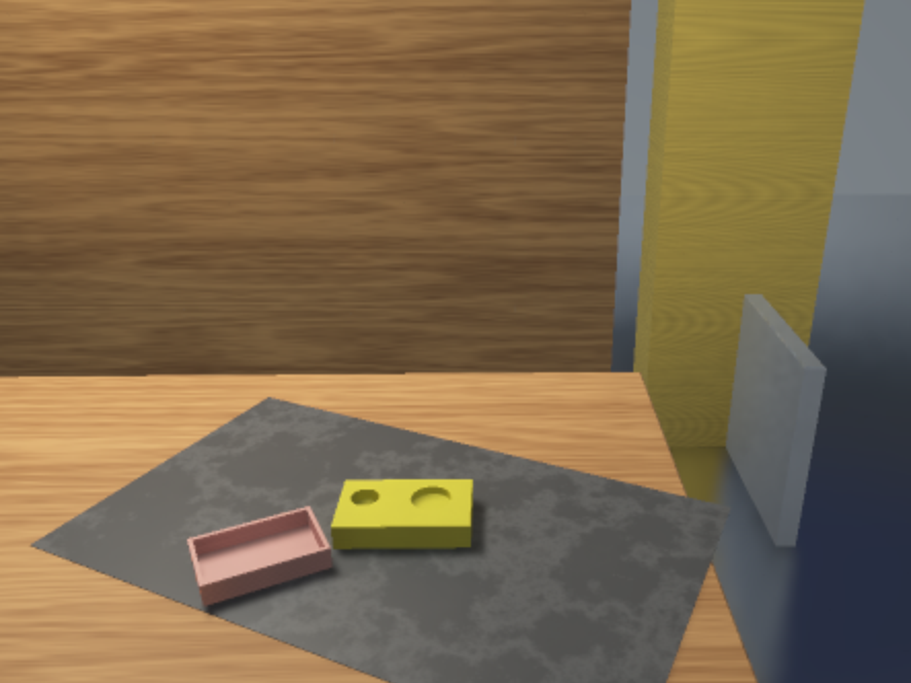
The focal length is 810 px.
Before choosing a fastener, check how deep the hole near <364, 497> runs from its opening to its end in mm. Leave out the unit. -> 8
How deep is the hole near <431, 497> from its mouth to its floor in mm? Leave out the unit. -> 6
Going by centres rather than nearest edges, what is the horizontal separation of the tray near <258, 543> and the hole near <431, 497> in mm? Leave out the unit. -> 118
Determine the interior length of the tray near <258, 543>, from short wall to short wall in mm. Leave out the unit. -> 75
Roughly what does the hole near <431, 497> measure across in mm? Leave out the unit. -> 29
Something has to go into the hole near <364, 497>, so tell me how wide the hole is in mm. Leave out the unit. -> 20
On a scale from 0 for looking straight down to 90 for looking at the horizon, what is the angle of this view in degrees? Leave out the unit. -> 67
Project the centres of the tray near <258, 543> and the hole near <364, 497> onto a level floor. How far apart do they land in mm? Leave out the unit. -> 78
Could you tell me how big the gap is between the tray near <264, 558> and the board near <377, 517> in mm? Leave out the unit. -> 6
